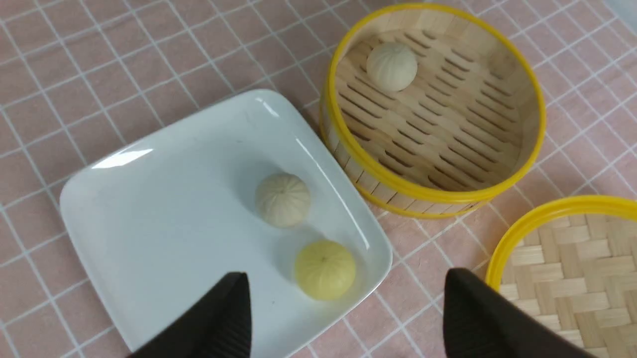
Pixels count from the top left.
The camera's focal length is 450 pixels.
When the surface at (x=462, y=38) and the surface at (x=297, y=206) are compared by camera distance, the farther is the surface at (x=462, y=38).
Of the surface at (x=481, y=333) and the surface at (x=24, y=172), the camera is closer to the surface at (x=481, y=333).
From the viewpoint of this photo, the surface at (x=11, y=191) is 41.5 centimetres away.
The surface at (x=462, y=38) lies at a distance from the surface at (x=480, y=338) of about 48.0 centimetres.
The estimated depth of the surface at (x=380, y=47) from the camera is 47.0 centimetres.
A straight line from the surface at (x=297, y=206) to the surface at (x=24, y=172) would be 25.7 centimetres long.
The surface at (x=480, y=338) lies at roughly 9.3 centimetres from the camera.
